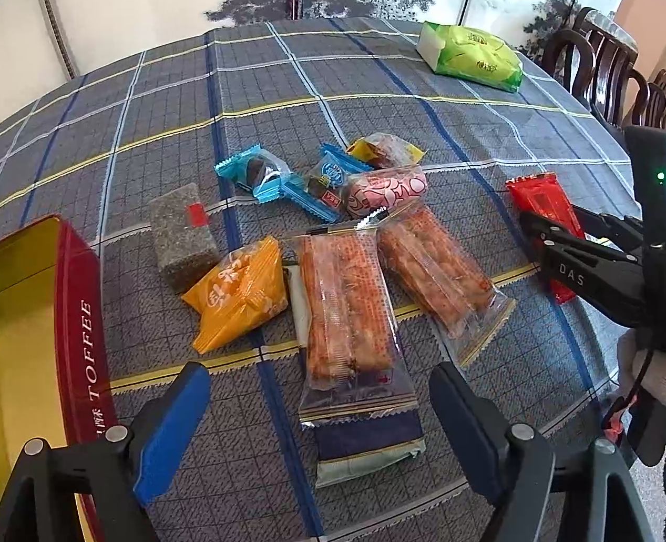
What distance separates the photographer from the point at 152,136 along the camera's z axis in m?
0.253

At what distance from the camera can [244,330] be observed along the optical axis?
0.156 meters

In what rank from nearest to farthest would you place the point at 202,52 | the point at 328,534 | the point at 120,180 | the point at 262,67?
the point at 328,534 < the point at 120,180 < the point at 262,67 < the point at 202,52

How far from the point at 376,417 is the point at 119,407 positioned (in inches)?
5.71

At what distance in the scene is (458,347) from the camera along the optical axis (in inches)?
7.18

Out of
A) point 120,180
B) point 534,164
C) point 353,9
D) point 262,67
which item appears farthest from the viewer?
point 353,9

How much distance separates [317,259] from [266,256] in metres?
0.026

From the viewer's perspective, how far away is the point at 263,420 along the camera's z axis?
0.505 feet

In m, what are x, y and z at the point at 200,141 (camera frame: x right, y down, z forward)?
(-0.115, -0.114, 0.251)

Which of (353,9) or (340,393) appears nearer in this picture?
(340,393)

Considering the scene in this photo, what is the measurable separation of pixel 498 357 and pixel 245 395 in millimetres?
154

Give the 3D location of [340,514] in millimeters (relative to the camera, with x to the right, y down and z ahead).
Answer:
(5, 125, 132)

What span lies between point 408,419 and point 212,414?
0.334ft

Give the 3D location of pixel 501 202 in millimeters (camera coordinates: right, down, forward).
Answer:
(143, -58, 244)

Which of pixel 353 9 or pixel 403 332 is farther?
pixel 353 9

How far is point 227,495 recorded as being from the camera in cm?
13.1

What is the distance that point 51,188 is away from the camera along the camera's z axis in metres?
0.218

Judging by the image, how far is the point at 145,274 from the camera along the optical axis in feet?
0.606

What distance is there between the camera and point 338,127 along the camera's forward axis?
0.885 feet

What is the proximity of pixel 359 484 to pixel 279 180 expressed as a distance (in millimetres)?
192

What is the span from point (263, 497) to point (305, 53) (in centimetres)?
45.0

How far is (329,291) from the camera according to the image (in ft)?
0.500

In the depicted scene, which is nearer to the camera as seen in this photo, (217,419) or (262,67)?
(217,419)
